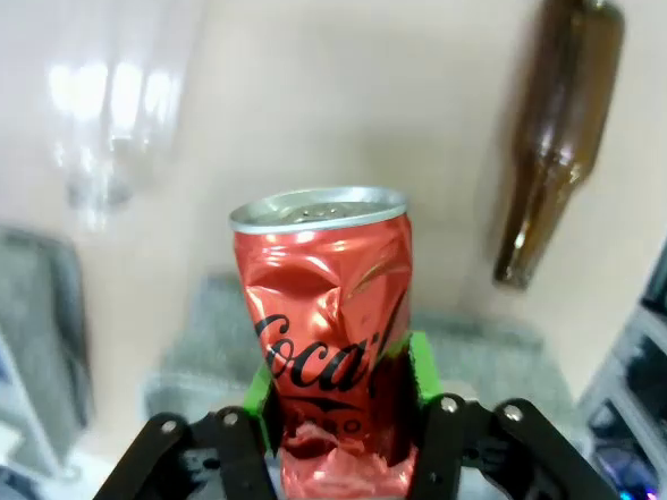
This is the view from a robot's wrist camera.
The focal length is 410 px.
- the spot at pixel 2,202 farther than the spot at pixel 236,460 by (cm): 18.8
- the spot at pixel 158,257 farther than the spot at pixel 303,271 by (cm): 16.8
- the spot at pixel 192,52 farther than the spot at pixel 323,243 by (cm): 10.8
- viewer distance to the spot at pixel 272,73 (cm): 22.0
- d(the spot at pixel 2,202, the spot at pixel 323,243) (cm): 33.2
